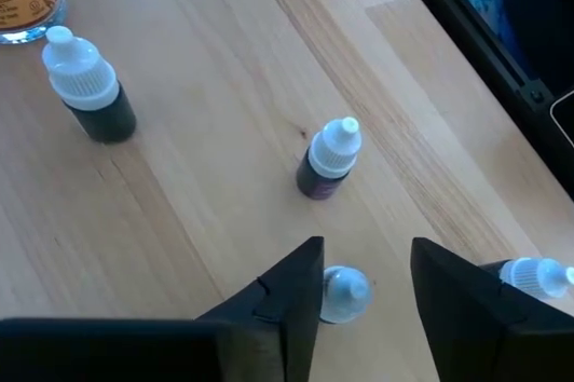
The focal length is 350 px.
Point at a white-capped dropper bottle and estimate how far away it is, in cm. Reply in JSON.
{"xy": [327, 164], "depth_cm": 12.5}
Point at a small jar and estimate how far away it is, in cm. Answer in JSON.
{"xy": [23, 14], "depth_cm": 13.1}
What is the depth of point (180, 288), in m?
0.127
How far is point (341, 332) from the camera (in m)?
0.138
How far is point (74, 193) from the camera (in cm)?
12.7
